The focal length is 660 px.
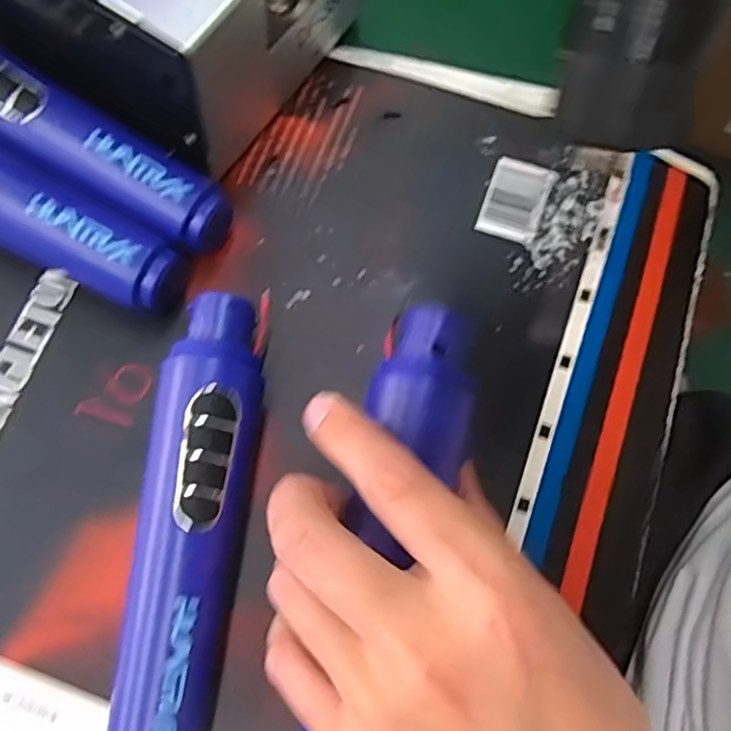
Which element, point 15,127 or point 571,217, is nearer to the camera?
point 15,127

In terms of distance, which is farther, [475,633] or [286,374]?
[286,374]

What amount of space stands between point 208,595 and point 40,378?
125mm

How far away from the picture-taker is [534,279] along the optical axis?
303mm

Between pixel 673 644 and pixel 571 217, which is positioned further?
pixel 673 644

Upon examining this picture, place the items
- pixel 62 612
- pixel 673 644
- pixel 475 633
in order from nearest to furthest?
pixel 475 633 < pixel 62 612 < pixel 673 644

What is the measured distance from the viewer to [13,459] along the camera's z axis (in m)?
0.263

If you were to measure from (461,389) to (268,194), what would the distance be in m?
0.136

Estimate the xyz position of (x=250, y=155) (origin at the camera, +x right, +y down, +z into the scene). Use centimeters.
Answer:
(-5.4, -9.7, 31.6)

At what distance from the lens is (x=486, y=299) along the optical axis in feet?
0.983

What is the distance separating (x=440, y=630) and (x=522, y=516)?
0.107 meters

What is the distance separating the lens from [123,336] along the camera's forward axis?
28.5 cm

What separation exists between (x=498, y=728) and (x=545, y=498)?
0.115 meters

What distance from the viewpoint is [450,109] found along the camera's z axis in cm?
33.4

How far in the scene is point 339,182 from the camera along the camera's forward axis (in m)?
0.318

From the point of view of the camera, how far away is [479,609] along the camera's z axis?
0.556 feet

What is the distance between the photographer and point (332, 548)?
181 mm

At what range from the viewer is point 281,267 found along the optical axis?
29.9cm

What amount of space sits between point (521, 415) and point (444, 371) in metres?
0.054

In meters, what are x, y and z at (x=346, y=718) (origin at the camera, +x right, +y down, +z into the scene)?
(-0.005, 0.103, 0.183)

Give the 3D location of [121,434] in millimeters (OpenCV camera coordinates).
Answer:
(-102, 29, 269)

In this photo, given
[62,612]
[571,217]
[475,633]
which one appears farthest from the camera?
[571,217]

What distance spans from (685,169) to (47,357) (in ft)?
1.001
